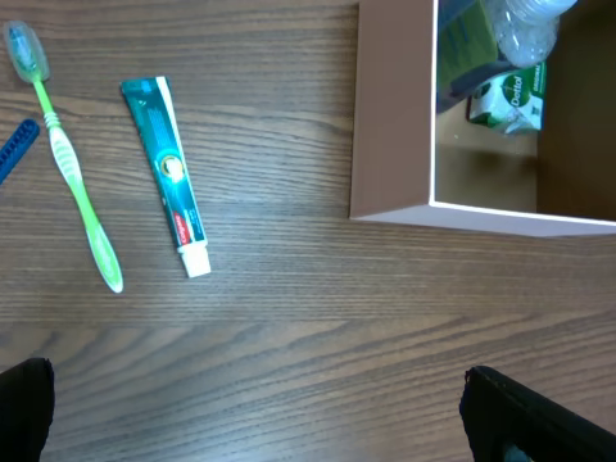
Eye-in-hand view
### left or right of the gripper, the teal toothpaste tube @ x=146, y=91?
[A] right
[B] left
B

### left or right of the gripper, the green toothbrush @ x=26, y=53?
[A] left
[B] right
A

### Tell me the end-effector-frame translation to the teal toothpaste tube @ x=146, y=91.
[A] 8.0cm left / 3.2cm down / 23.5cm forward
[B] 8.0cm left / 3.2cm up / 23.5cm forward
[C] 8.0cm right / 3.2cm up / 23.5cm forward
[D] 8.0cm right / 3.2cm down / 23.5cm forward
B

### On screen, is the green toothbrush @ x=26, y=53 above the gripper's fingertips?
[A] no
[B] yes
B

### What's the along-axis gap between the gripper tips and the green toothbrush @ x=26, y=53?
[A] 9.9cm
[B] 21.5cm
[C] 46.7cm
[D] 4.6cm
B

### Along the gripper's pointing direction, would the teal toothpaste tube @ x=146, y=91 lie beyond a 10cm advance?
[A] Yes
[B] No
A

